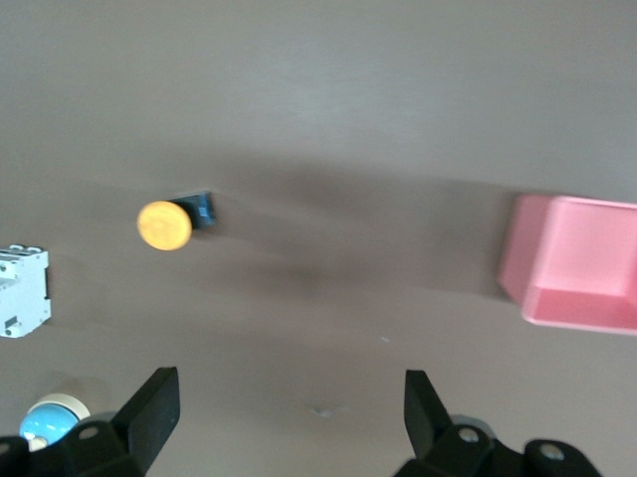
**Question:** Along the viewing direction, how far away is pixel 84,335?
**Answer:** Its depth is about 0.402 m.

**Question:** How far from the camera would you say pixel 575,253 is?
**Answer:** Close to 0.383 m.

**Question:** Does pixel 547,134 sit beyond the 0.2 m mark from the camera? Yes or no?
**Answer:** Yes.

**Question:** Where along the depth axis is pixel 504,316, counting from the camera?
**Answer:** Estimated at 0.400 m.

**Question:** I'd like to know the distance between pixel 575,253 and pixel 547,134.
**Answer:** Best guess: 0.124 m.

